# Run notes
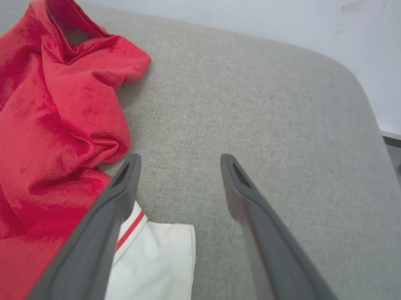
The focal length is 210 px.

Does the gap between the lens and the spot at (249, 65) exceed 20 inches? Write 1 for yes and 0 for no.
0
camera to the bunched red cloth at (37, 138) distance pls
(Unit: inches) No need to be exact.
6 inches
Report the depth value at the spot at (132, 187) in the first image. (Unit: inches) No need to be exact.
3 inches
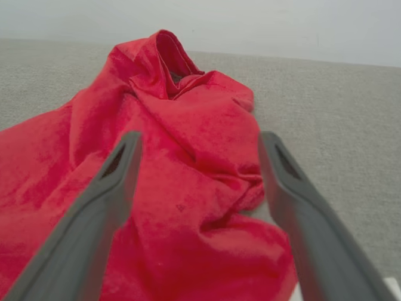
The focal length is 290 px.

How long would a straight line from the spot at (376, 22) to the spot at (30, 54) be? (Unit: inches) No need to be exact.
22 inches
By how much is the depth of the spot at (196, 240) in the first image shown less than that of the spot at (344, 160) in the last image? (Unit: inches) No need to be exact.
3 inches
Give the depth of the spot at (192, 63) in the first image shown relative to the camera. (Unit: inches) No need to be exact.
10 inches
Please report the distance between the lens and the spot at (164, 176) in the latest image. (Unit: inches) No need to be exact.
7 inches
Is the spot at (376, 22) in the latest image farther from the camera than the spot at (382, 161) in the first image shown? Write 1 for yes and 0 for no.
1
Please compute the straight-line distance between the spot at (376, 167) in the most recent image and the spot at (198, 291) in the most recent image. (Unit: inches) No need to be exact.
7 inches
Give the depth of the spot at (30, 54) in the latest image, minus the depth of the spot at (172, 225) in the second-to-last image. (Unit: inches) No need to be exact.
8 inches
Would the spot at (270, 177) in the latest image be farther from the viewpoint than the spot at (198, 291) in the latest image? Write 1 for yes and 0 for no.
0
